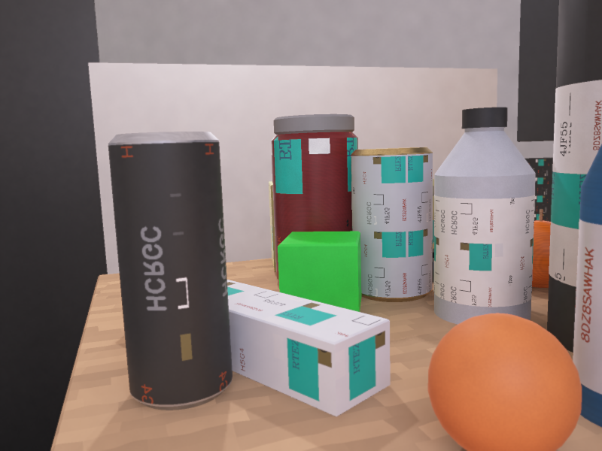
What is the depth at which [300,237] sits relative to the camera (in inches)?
15.73

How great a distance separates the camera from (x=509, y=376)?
18.1 centimetres

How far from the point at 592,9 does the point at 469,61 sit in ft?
8.546

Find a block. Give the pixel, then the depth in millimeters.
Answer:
(322, 267), 370 millimeters

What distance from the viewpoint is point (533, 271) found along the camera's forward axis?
1.384 ft

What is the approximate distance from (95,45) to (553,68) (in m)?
1.288

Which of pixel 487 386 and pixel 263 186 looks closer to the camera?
pixel 487 386

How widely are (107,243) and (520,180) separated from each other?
0.697m

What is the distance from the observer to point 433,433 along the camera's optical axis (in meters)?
0.226

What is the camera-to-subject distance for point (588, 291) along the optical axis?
0.227 meters

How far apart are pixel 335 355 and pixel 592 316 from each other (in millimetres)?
113

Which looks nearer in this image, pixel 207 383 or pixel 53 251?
pixel 207 383

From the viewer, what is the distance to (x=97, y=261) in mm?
1520

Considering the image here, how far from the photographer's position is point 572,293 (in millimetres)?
303

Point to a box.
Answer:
(308, 347)

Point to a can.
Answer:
(171, 266)

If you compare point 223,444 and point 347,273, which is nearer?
point 223,444

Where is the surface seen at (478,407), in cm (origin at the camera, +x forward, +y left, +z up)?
(18.4, -6.3, -6.4)

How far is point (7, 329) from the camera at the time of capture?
1.470 meters

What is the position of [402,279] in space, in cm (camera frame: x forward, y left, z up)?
(40.9, -8.0, -4.2)
